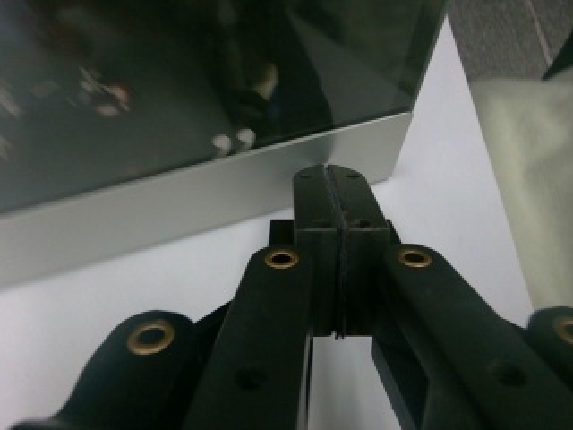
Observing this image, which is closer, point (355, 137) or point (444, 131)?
point (355, 137)

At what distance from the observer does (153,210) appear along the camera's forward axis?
9.3 cm

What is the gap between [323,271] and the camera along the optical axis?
0.263 feet

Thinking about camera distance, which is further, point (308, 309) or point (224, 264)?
point (224, 264)

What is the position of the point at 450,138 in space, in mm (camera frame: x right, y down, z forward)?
(56, -26, 130)

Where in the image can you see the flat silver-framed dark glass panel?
(144, 117)

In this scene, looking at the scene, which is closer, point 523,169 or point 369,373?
point 369,373

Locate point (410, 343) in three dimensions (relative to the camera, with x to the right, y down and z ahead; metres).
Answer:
(0.020, 0.021, 0.063)

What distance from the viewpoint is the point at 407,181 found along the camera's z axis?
12.5cm

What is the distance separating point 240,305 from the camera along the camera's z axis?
6.2 cm

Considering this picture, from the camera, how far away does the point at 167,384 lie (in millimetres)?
52

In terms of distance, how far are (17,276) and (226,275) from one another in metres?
0.058

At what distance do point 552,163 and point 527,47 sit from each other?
2.155 feet

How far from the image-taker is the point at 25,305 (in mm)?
110

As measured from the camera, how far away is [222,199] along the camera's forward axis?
9.8 centimetres

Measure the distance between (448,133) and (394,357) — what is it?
86 mm

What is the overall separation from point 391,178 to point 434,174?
0.57 inches

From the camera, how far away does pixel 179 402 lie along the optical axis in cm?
5.3
